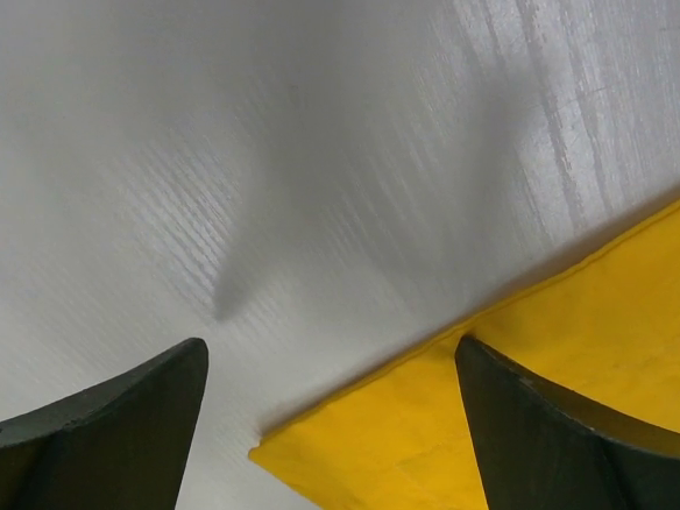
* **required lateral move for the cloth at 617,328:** right
